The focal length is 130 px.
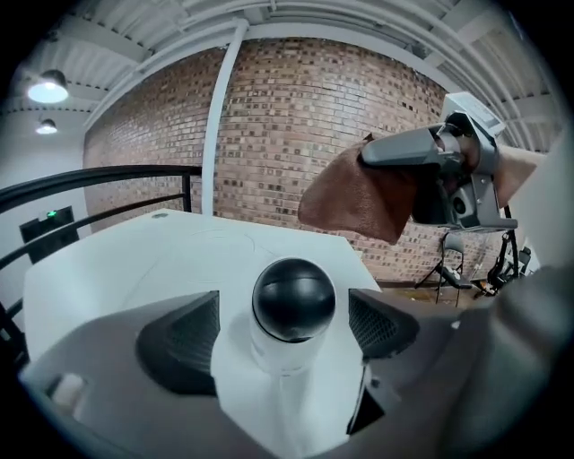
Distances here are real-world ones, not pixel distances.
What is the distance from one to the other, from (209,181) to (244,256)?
95.9cm

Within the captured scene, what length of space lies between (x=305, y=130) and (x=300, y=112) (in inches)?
6.08

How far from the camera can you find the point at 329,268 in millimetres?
286

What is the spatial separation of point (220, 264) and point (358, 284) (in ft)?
0.906

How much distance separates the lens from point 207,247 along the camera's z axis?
29.8 cm

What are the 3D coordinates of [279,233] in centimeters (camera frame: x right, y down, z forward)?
(-2.4, 2.2, 43.6)

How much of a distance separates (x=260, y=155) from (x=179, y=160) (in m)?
0.863

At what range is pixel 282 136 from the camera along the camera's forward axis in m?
0.938

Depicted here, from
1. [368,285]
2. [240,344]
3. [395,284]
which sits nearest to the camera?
[240,344]

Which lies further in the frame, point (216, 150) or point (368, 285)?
point (216, 150)

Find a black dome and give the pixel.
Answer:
(293, 299)

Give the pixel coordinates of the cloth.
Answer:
(359,198)

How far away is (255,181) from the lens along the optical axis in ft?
3.520

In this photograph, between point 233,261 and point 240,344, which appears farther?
point 233,261

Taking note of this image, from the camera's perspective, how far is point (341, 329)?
0.150 m

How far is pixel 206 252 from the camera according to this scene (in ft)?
0.918

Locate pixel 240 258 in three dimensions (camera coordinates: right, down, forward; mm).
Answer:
(-100, 70, 283)

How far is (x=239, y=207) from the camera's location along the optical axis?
116.0 centimetres

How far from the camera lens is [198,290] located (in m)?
0.180
